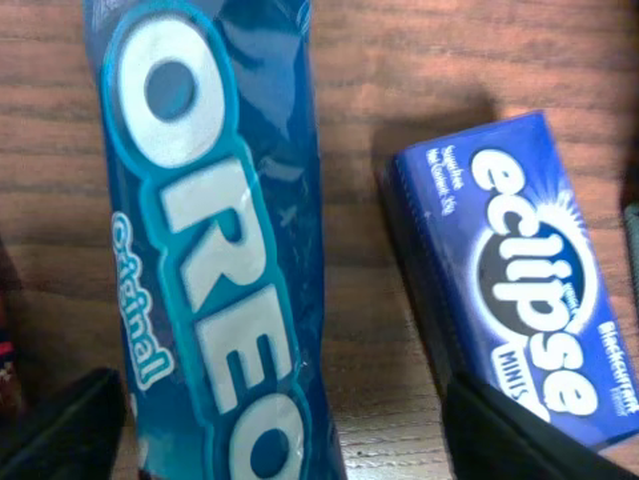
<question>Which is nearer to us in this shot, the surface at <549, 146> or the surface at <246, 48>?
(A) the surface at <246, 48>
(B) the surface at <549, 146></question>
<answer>(A) the surface at <246, 48></answer>
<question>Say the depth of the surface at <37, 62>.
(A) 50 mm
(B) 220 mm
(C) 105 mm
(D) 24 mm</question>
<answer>(C) 105 mm</answer>
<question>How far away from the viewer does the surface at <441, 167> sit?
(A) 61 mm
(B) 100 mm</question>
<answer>(B) 100 mm</answer>
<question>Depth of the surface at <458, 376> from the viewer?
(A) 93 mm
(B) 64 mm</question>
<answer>(A) 93 mm</answer>
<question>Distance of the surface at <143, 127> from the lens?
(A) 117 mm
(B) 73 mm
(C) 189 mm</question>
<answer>(B) 73 mm</answer>
